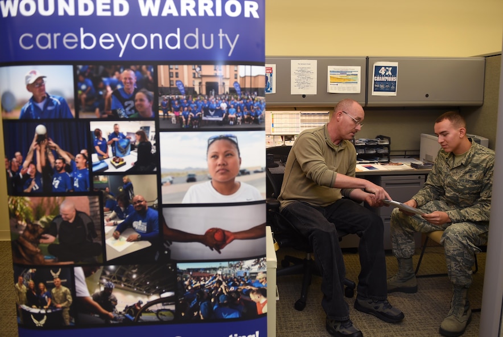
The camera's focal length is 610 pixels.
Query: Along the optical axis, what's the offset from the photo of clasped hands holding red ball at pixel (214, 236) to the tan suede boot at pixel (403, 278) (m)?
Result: Relative to the photo of clasped hands holding red ball at pixel (214, 236), the tan suede boot at pixel (403, 278) is further back by 1.30 metres.
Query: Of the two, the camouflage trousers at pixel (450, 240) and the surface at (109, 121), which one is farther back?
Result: Comparing the surface at (109, 121) and the camouflage trousers at pixel (450, 240), the more distant object is the camouflage trousers at pixel (450, 240).
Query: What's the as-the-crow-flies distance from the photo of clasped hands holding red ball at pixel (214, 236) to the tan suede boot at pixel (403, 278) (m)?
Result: Measured in 3D, the distance from the photo of clasped hands holding red ball at pixel (214, 236) to the tan suede boot at pixel (403, 278) is 1.69 metres.
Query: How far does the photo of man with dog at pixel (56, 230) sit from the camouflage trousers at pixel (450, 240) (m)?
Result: The camouflage trousers at pixel (450, 240) and the photo of man with dog at pixel (56, 230) are 1.92 metres apart.
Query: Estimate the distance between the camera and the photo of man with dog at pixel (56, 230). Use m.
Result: In camera coordinates, the photo of man with dog at pixel (56, 230) has a depth of 2.16 metres.
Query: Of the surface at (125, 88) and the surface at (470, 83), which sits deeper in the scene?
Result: Between the surface at (125, 88) and the surface at (470, 83), the greater distance from the camera belongs to the surface at (470, 83).
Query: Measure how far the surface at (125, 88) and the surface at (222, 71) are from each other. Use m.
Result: The straight-line distance between the surface at (125, 88) and the surface at (222, 71) is 0.34 metres.
